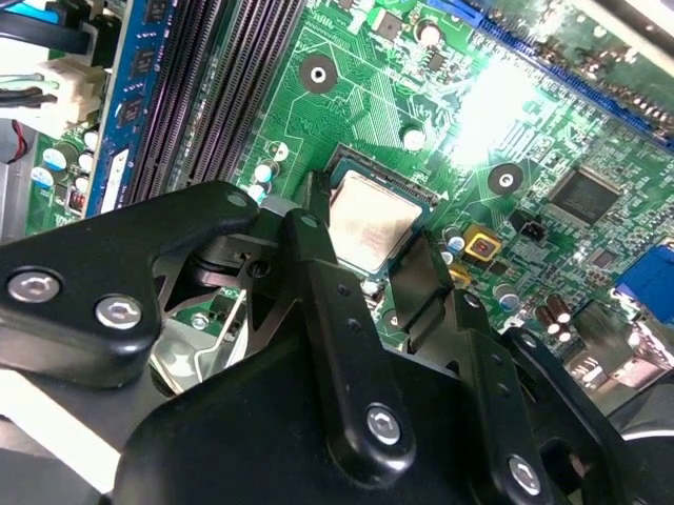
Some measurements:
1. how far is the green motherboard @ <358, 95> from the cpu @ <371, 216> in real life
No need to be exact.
0.04 meters
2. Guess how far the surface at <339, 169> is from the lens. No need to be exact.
0.15 meters
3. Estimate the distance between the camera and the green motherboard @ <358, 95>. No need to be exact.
0.14 meters
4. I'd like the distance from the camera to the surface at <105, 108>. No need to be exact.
0.11 meters
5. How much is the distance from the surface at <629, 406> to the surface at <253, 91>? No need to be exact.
0.16 meters
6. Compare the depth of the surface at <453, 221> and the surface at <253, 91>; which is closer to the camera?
the surface at <253, 91>
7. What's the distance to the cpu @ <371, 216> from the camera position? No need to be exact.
0.15 meters
